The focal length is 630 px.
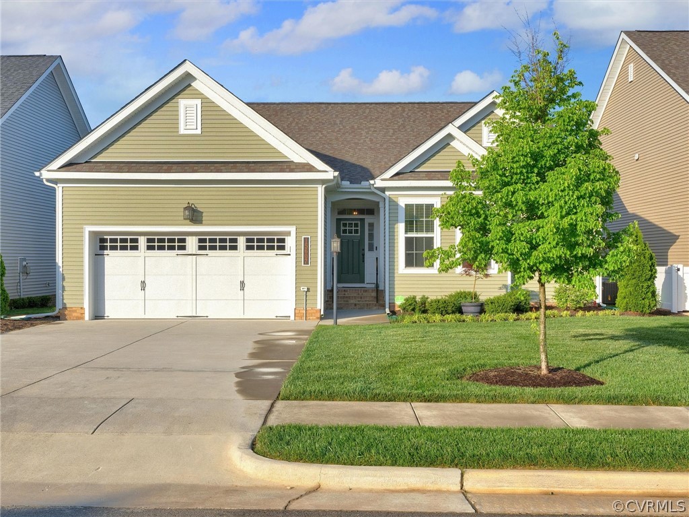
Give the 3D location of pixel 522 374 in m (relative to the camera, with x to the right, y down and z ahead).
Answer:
(2.56, 1.67, 9.09)

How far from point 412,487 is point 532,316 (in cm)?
1219

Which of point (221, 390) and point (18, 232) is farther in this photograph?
point (18, 232)

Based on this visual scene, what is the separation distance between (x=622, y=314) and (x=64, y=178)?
1585 cm

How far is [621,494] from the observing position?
5.27 metres

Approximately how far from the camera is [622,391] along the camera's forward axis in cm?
809

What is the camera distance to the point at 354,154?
68.1 feet

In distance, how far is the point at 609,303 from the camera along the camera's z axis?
2173 cm

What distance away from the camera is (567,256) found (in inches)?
336

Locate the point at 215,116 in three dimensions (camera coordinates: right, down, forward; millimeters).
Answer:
(-3572, -3946, 17547)

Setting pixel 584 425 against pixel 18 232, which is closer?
pixel 584 425

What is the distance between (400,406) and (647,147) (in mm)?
18544

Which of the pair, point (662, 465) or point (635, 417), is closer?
point (662, 465)

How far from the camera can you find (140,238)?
1769 cm

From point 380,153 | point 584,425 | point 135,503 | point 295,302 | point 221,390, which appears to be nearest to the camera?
point 135,503

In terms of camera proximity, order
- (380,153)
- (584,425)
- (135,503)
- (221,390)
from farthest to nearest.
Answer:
(380,153)
(221,390)
(584,425)
(135,503)

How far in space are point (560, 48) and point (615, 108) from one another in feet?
57.3

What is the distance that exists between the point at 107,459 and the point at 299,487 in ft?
6.39

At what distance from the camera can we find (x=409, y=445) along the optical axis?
5949mm

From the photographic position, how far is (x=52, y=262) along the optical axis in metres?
24.6

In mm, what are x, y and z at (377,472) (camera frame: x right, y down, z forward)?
(285, 1833, 5414)

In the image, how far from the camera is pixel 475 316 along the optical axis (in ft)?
55.4

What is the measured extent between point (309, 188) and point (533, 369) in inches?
370
